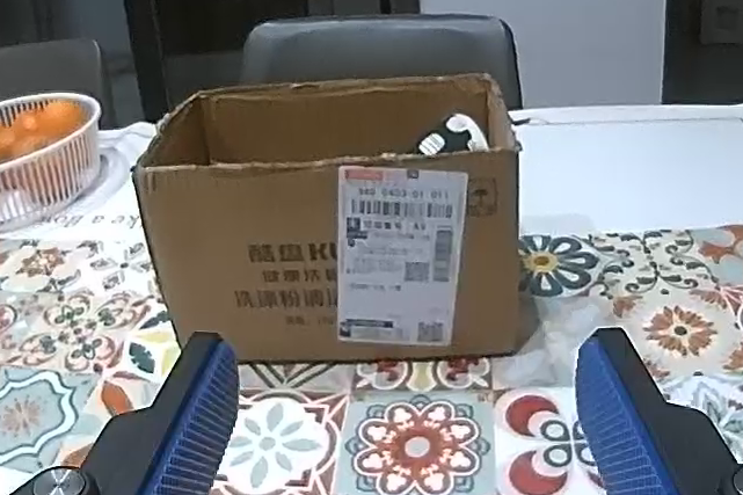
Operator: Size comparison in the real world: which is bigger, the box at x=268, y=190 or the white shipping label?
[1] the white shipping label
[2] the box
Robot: 2
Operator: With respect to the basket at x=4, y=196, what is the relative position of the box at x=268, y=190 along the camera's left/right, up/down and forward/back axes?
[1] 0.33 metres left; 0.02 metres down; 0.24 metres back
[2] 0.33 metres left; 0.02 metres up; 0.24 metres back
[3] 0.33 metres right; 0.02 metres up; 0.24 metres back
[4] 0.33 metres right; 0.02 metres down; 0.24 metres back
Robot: 3
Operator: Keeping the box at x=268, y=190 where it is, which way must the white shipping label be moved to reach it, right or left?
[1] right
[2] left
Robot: 2
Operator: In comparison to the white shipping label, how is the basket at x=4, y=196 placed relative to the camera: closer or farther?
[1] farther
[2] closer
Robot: 1
